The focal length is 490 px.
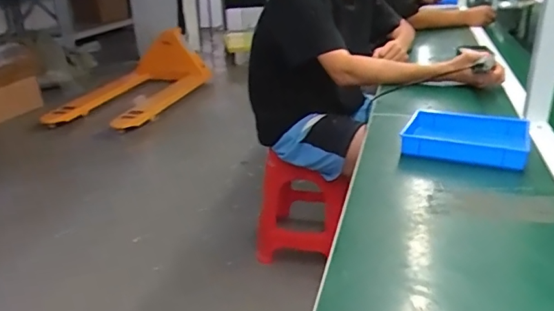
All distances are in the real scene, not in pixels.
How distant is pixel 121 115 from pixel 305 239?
58.09 inches

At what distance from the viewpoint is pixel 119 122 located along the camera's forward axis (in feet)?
8.702

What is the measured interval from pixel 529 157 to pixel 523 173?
2.8 centimetres

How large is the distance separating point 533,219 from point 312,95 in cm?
92.9

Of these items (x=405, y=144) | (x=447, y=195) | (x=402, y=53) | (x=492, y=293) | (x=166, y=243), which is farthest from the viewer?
(x=166, y=243)

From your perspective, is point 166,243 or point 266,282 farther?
point 166,243

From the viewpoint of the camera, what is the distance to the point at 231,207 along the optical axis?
5.919ft

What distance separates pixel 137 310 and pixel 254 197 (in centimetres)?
58.0

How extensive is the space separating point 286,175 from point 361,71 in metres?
0.475

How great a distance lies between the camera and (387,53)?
1.336 m

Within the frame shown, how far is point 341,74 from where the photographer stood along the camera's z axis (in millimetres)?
1252

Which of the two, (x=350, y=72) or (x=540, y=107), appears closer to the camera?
(x=540, y=107)

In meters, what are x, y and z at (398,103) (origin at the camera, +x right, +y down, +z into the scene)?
(0.287, -0.122, 1.148)

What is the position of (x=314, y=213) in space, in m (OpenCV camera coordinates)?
(0.150, 0.233, 1.966)

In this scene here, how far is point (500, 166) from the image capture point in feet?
2.487

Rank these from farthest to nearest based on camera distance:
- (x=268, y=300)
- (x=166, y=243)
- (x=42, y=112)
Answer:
(x=42, y=112), (x=166, y=243), (x=268, y=300)

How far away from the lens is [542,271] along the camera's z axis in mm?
587

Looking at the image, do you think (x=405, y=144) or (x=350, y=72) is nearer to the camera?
(x=405, y=144)

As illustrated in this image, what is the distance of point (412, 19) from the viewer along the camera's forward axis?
1.791m

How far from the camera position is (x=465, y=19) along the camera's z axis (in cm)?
181.6

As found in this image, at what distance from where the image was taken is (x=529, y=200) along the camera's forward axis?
0.664 meters

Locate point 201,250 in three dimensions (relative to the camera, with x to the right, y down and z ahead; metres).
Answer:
(-0.276, 0.347, 1.777)

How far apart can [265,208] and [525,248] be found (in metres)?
1.112
